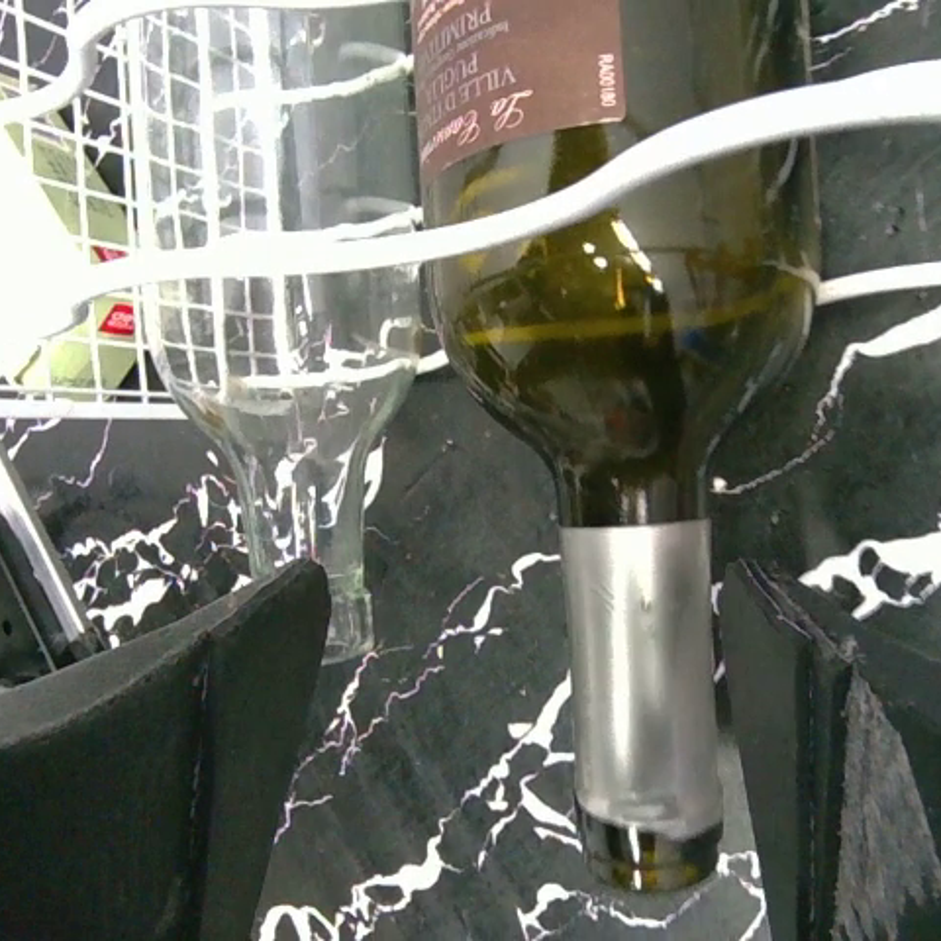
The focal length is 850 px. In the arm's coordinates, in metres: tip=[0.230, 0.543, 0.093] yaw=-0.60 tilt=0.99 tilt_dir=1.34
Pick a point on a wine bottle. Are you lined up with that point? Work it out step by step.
Wine bottle: at (622, 324)
Spot straight below the gripper: (562, 573)
Error right in the image ~ 0.018 m
Error up in the image ~ 0.044 m
Image right, in the arm's axes = (cos(yaw), sin(yaw)) = (cos(-0.60), sin(-0.60)) = (0.825, -0.565)
Image up, in the arm's axes = (-sin(yaw), cos(yaw)) = (0.565, 0.825)
Move = error right * image right + error up * image up = 0.018 * (0.825, -0.565) + 0.044 * (0.565, 0.825) = (0.040, 0.026) m
Goal = tip + move = (0.230, 0.543) + (0.040, 0.026) = (0.270, 0.569) m
Length of the move = sqrt(0.040**2 + 0.026**2) = 0.048 m
Lined up (within 0.02 m)? 0.048 >= 0.02, so no
